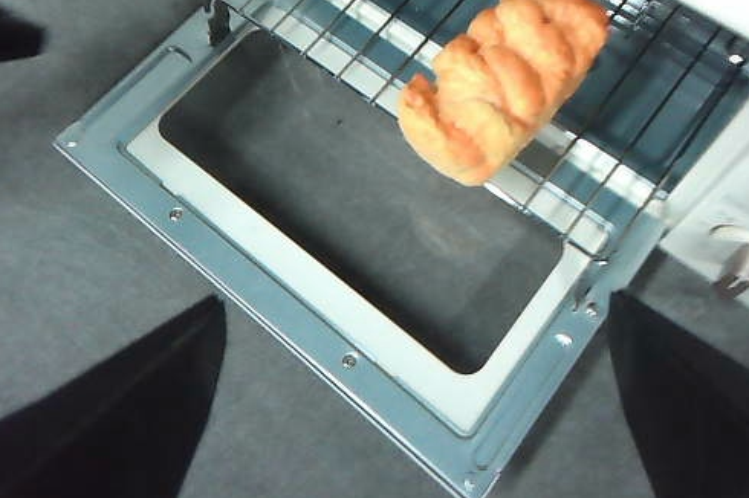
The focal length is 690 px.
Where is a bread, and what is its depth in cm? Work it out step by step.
Pixel: (506, 72)
Opposite edges: (464, 35), (549, 120)
Size in pixels = sqrt((549 - 464)^2 + (120 - 35)^2) = 120 px
Actual size: about 5.5 cm
Distance = focal length * actual size / size in pixels = 690 * 5.5 / 120 = 31.6 cm
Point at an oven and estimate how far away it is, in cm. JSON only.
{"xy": [725, 133], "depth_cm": 25.6}
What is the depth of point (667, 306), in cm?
37.8
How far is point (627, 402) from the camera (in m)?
0.111
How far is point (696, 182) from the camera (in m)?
0.296
